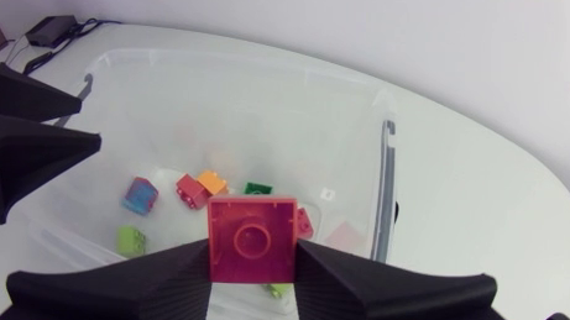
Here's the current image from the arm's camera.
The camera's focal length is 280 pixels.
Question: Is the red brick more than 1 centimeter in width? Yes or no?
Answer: Yes

